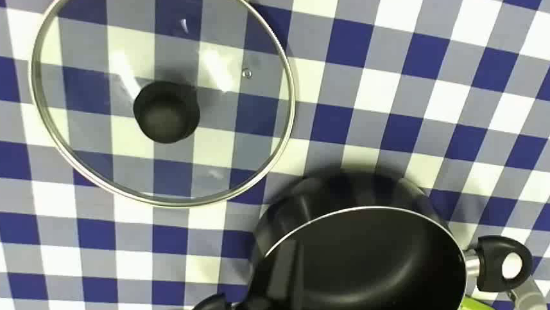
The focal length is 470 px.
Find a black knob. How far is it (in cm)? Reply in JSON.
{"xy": [164, 106], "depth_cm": 40.8}
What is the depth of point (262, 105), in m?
0.476
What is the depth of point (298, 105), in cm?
48.3
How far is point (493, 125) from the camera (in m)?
0.538
